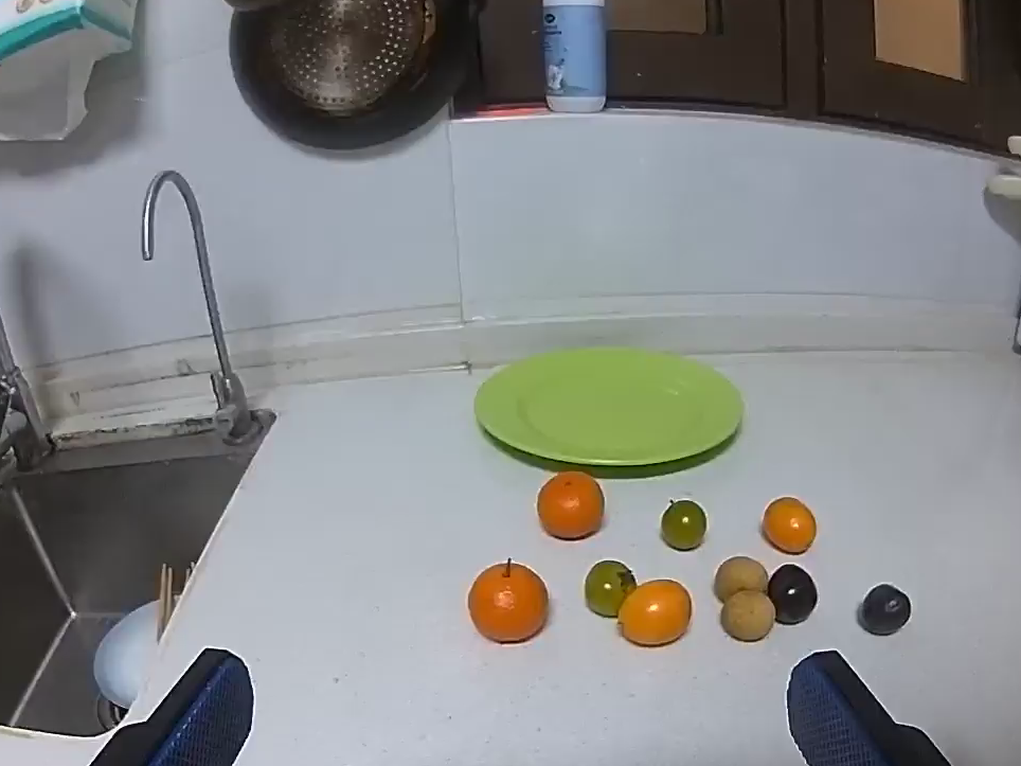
[INFO] width of the small orange at pixel (x=571, y=499) in scene (cm): 3.9
[INFO] farther from viewpoint the small orange at pixel (x=571, y=499) vs the green fruit at pixel (x=612, y=581): small orange
[INFO] the green plate distance to camera (cm): 54.1
